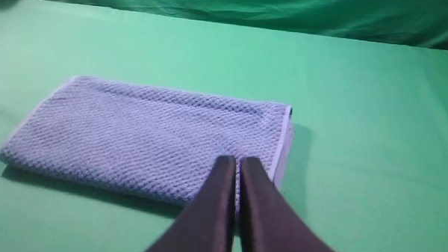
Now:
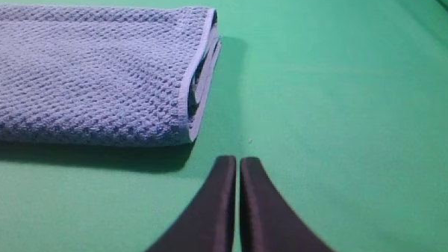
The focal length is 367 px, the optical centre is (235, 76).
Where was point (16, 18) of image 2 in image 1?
[152, 98]
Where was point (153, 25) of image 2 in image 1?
[246, 116]
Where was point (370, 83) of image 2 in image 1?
[405, 184]
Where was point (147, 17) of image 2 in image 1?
[242, 109]
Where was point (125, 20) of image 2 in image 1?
[226, 109]
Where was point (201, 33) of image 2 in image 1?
[280, 130]
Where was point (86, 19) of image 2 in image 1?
[199, 105]
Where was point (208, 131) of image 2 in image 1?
hidden
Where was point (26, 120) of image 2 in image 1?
[170, 191]
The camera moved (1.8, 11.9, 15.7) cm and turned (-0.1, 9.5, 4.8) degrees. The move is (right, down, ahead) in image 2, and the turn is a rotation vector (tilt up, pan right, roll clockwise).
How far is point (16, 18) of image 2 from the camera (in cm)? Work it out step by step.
Same point in image 1: (152, 98)
Lens distortion: small
With the camera's turn undone = (152, 98) rotated by (0.1, -9.5, -4.8) degrees = (87, 108)
Disparity in y = 108 - 18 = 90 px
Pixels from centre = 108 - 76 = 32 px
Depth = (focal length * move down - pixels from centre * move ahead) / disparity = (367 * 11.9 - 32 * 15.7) / 90 = (4367.3 - 502.4) / 90 = 3864.9 / 90 = 42.9 cm
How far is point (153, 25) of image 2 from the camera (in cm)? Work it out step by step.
Same point in image 1: (246, 116)
Lens distortion: small
With the camera's turn undone = (246, 116) rotated by (0.1, -9.5, -4.8) degrees = (188, 117)
Disparity in y = 117 - 25 = 92 px
Pixels from centre = 117 - 76 = 41 px
Depth = (focal length * move down - pixels from centre * move ahead) / disparity = (367 * 11.9 - 41 * 15.7) / 92 = (4367.3 - 643.7) / 92 = 3723.6 / 92 = 40.5 cm
